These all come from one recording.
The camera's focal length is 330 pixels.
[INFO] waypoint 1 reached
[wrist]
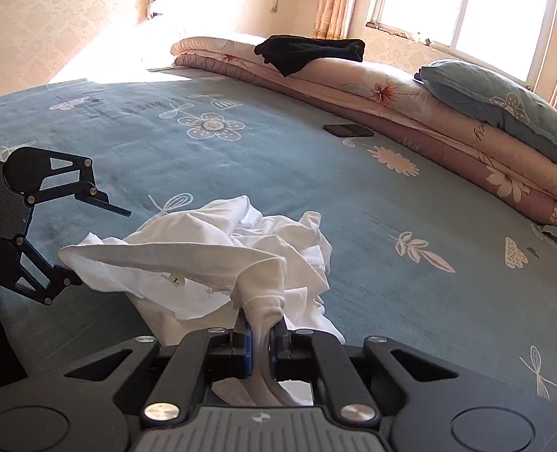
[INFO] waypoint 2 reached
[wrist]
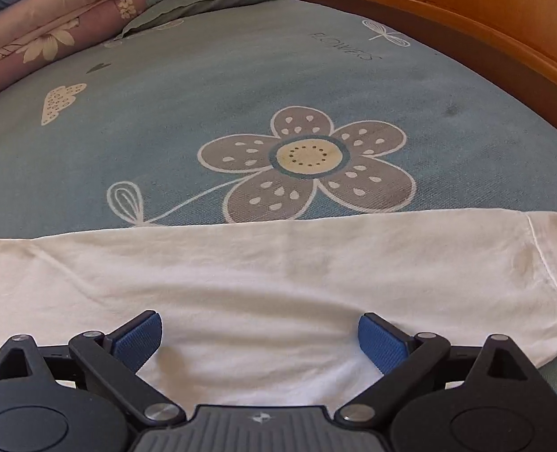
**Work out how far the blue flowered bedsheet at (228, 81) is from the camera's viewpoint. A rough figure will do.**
34 cm.

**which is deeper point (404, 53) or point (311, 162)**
Point (404, 53).

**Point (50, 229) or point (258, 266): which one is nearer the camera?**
Point (258, 266).

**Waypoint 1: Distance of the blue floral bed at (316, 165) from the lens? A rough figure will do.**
71 cm.

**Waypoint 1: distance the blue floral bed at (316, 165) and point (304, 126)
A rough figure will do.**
25 cm.

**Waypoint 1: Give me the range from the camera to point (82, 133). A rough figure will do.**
64 cm.

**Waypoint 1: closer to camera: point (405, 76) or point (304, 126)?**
Point (304, 126).

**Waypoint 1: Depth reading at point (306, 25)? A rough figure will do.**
253 cm.

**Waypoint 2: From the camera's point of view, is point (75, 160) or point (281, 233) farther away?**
Point (75, 160).

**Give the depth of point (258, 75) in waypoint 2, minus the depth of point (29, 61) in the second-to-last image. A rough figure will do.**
-86 cm.

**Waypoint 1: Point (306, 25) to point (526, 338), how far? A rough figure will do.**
288 cm.

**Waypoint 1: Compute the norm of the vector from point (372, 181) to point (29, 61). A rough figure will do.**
174 cm.

